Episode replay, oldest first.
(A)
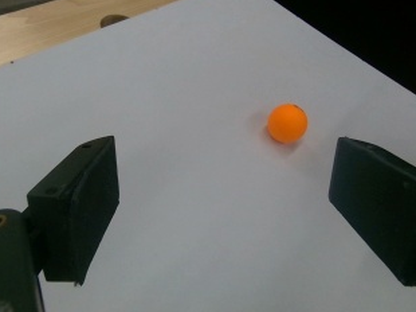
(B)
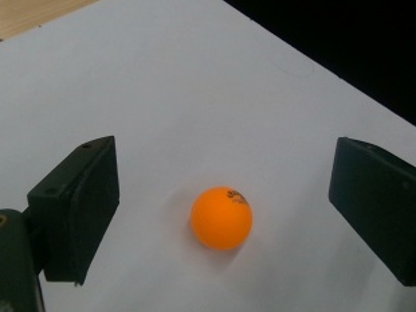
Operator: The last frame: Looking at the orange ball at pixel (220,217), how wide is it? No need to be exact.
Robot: 40mm.
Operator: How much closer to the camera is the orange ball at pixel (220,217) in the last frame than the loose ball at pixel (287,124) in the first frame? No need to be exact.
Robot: 114mm.
